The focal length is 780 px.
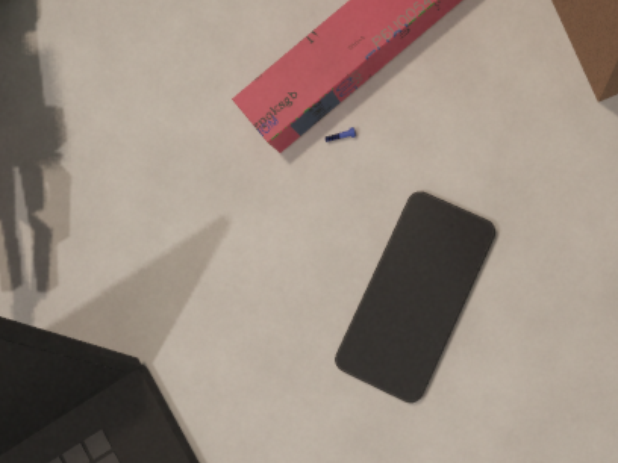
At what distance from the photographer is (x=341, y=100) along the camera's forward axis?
60.6cm

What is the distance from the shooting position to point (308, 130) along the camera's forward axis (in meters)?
0.613

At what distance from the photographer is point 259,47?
0.630 meters

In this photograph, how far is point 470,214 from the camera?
0.568 m

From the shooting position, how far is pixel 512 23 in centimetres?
58.6

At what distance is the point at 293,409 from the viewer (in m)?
0.588
